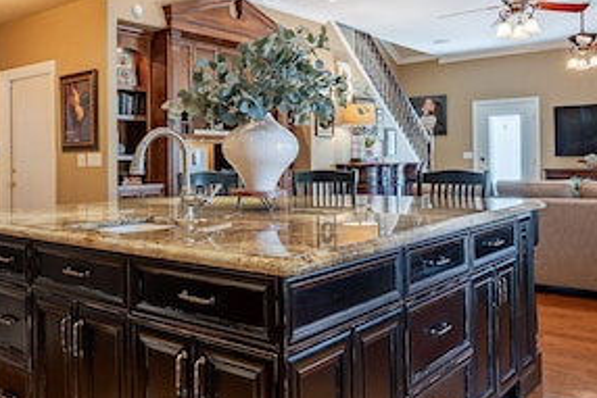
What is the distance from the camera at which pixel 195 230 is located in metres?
1.94

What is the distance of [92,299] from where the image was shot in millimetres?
1813

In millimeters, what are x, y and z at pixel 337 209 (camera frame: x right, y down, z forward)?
(145, 37, 2612)

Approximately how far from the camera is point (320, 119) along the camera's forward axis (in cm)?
270

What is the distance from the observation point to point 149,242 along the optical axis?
1.65 meters

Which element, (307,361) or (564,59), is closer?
(307,361)

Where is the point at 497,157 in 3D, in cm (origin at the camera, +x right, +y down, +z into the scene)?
(349, -80, 1142)

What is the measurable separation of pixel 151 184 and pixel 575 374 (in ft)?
12.2

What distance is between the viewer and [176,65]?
5.67 meters

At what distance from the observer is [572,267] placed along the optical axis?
5104 millimetres

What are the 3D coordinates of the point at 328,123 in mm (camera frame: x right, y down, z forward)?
(117, -340, 2683)

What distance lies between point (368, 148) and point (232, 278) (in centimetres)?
746

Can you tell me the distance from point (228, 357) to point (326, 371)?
25 cm

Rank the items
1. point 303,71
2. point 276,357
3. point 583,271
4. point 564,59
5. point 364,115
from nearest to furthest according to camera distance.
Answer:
point 276,357 < point 303,71 < point 583,271 < point 364,115 < point 564,59

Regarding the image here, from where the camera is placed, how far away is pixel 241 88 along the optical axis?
2.46 m

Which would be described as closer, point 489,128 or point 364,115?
point 364,115

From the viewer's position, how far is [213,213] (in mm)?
2474

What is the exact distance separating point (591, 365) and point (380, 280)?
7.53ft

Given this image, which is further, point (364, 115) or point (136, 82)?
point (364, 115)

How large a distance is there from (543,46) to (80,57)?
8.33 metres

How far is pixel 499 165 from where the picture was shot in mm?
11452

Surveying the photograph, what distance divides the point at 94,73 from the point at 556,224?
4.03 metres

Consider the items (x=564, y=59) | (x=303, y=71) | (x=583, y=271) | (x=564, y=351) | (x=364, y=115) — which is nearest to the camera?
(x=303, y=71)
